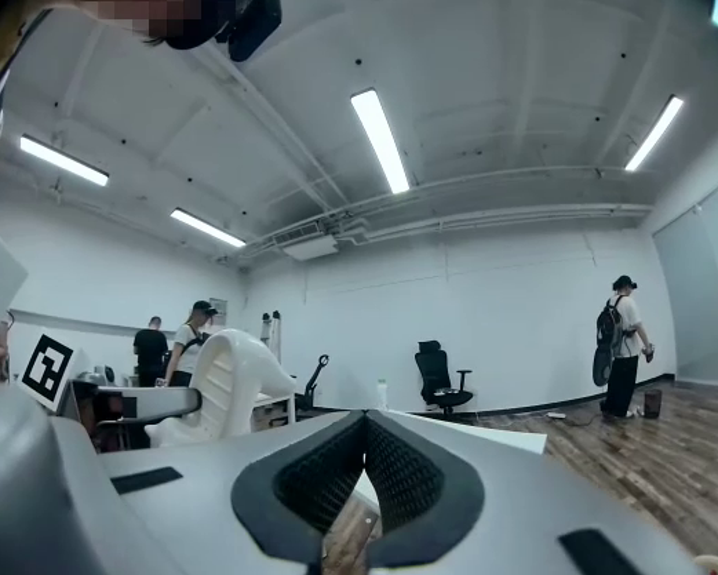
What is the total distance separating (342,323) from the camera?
11.170ft

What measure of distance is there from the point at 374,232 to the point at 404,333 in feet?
5.099

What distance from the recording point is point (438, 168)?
115.39 inches

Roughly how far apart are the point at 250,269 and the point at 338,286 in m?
2.440

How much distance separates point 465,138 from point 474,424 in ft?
12.434

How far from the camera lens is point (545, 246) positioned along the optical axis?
2513 millimetres

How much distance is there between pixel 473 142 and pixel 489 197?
901 mm

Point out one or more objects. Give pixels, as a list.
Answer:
- soap dish (223,375)

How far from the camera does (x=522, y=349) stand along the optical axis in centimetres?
232.8

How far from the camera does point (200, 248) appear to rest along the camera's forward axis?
353.2 cm

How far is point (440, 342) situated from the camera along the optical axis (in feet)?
9.120

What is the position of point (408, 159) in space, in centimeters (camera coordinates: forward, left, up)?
(276.1, -70.4, 188.3)

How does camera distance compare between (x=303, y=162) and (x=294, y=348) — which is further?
(x=294, y=348)

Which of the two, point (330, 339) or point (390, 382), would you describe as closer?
point (390, 382)

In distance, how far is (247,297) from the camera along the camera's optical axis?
441.3 centimetres

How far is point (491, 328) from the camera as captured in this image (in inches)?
101.11

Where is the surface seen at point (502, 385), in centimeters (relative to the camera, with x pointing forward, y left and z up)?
(232.1, -198.1, -132.6)
